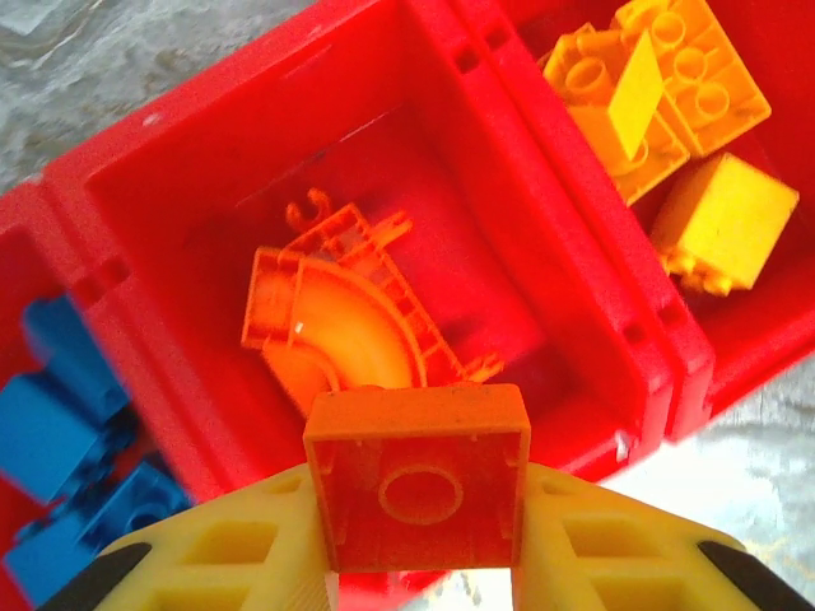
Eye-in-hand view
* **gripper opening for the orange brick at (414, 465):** 3 centimeters
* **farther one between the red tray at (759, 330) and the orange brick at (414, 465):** the red tray
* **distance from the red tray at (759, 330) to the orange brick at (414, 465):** 16 centimeters
